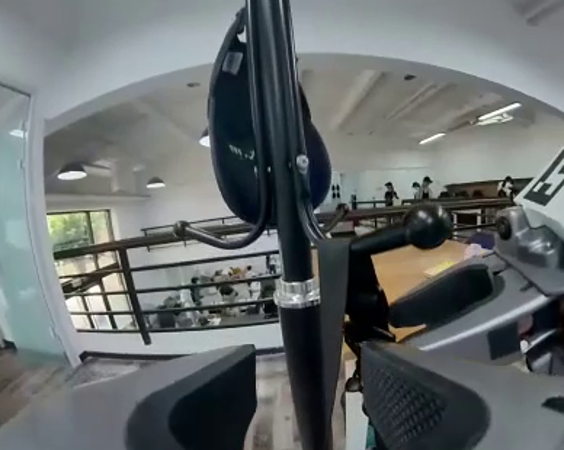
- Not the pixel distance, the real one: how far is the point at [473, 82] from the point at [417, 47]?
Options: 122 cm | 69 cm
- 69 cm
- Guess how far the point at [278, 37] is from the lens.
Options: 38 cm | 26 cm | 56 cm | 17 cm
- 17 cm
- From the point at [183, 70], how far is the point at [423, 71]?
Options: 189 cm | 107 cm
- 189 cm
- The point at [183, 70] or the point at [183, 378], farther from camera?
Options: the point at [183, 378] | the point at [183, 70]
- the point at [183, 70]
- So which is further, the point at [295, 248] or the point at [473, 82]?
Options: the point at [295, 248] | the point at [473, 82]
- the point at [473, 82]
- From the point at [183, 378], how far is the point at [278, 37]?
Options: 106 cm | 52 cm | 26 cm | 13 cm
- 26 cm
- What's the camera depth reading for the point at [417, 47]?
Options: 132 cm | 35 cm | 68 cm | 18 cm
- 132 cm
